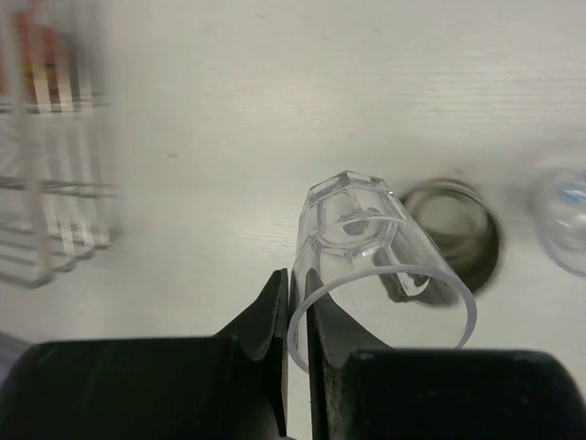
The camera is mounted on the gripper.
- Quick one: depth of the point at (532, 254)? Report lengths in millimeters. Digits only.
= 273
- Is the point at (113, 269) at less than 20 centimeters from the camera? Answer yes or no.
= no
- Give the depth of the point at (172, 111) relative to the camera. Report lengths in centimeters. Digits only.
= 38.1
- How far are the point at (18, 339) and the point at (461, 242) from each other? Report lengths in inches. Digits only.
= 28.4
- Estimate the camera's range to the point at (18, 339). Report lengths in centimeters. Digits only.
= 61.5
